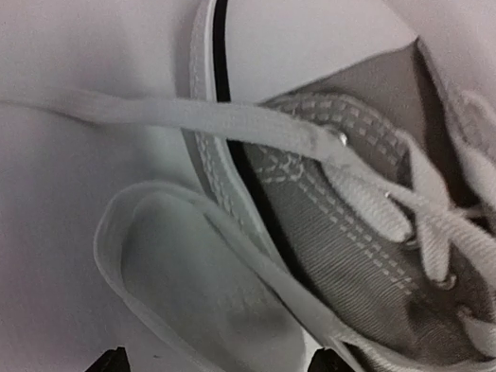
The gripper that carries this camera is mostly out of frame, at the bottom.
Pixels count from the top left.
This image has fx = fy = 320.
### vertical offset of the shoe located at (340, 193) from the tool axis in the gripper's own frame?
55 mm up

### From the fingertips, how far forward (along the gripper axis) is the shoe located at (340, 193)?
10 mm

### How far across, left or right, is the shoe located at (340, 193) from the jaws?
29 mm right

